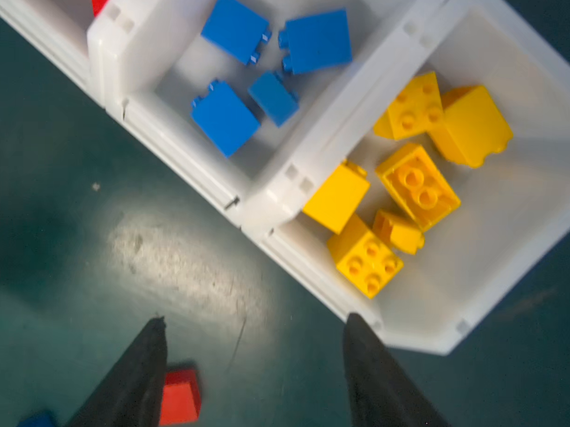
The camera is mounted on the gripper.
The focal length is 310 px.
the red lego at column 179, row 411 fingertip range	221 mm
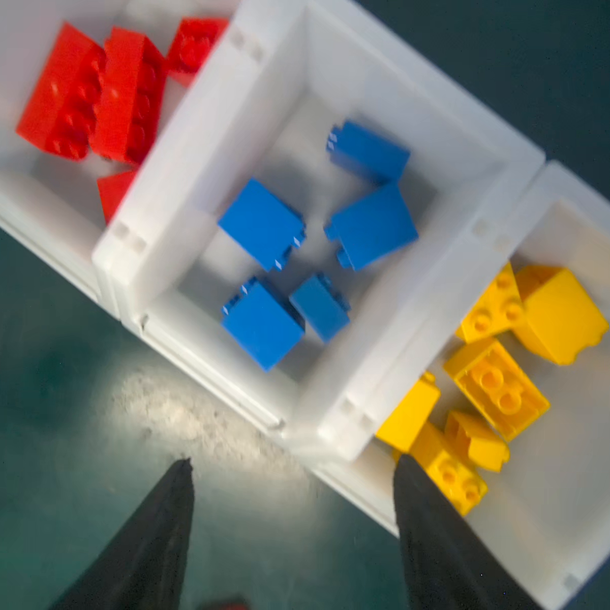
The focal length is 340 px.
the blue lego at column 258, row 221 fingertip range	132 mm
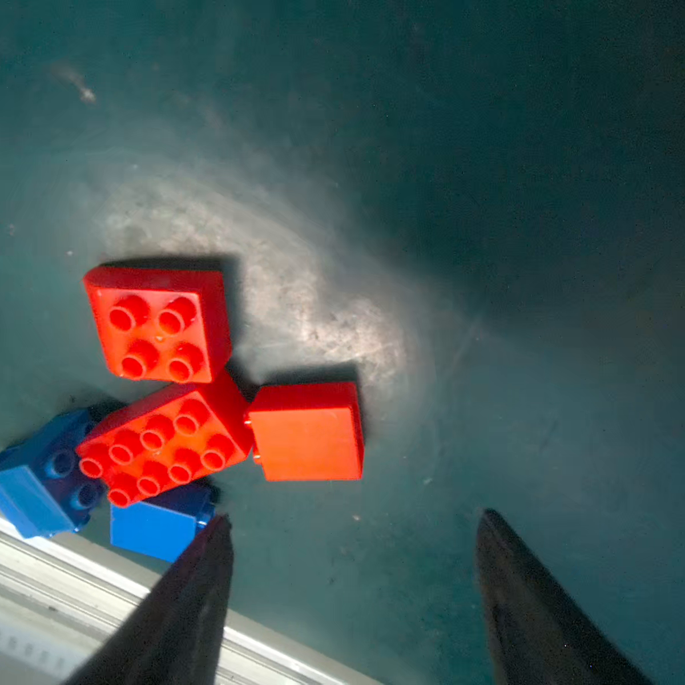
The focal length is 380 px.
the red lego at column 162, row 319 fingertip range	82 mm
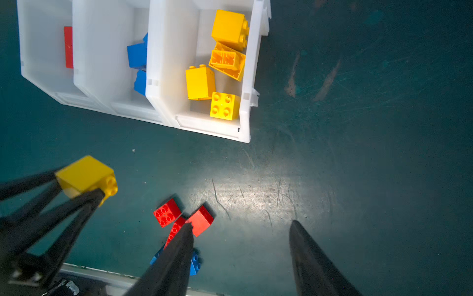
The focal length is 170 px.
the blue brick at column 140, row 82 fingertip range	258 mm
